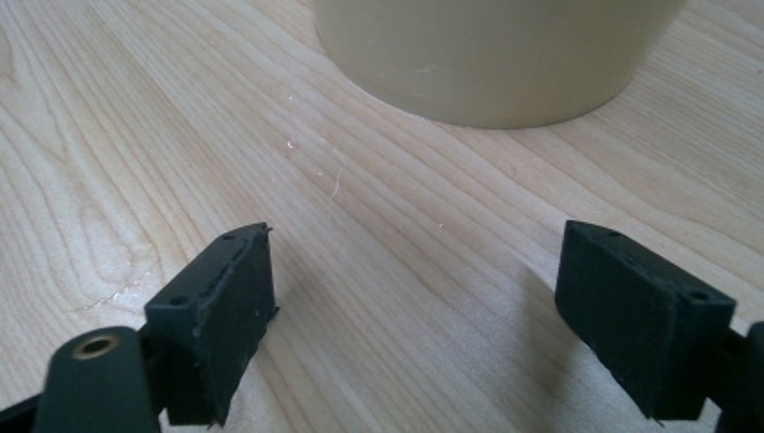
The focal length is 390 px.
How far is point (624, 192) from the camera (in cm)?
12.1
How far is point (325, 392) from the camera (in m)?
0.093
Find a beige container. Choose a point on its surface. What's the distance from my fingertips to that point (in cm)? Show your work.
Where the fingertips would meet: at (412, 239), depth ≈ 11.2 cm
Beige container: at (489, 64), depth ≈ 11.1 cm
Forward = object depth - fingertip depth = 11.1 - 11.2 = -0.1 cm
Right of the fingertips ≈ 2.2 cm
Down from the fingertips ≈ -5.0 cm
Distance = √(forward² + right² + down²) = √((-0.1)² + 2.2² + (-5.0)²) = 5.5 cm
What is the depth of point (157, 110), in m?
0.137
